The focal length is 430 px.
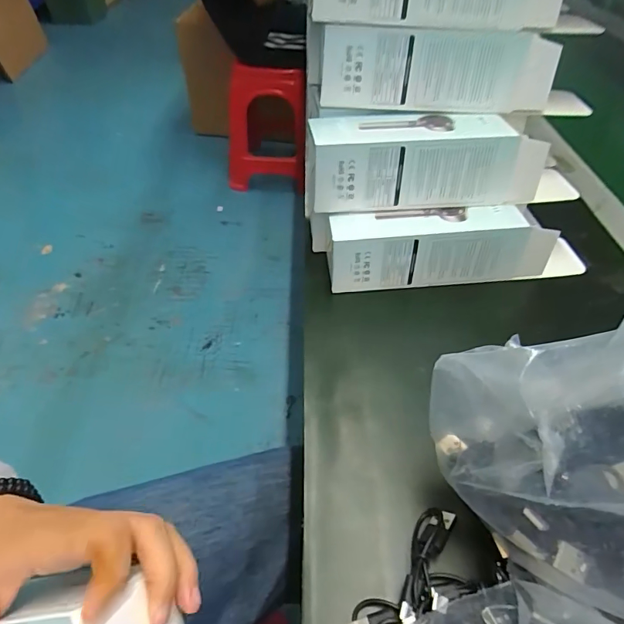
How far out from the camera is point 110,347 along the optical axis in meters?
1.276

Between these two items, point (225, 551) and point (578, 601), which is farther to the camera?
point (225, 551)

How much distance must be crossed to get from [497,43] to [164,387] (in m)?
1.116

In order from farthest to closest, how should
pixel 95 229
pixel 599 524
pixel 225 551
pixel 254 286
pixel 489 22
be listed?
pixel 95 229, pixel 254 286, pixel 225 551, pixel 489 22, pixel 599 524

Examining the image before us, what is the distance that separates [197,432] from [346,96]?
3.264 ft

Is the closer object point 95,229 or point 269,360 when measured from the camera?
point 269,360

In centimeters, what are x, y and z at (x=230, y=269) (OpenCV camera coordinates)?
(-29.5, -15.2, 156.9)

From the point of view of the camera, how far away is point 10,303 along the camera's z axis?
1.417 m

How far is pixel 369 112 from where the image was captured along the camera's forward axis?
369mm

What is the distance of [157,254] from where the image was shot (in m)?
1.595

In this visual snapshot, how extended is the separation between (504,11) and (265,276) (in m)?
1.246

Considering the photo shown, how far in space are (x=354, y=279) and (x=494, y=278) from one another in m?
0.129

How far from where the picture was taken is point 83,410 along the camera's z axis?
3.854ft

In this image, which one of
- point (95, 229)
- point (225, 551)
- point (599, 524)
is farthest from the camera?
point (95, 229)

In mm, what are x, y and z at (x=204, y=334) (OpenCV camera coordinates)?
(-329, 67, 1324)

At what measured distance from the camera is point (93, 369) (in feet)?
4.053

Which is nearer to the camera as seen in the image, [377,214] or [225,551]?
[377,214]

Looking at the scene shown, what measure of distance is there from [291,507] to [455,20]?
489 mm

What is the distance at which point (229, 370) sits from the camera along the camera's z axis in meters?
1.239

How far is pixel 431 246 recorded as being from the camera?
0.361 m

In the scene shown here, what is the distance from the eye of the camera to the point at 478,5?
1.081 feet

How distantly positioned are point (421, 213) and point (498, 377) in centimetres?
19.9

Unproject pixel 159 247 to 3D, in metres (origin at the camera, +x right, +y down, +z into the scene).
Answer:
(-0.573, -0.242, 1.626)
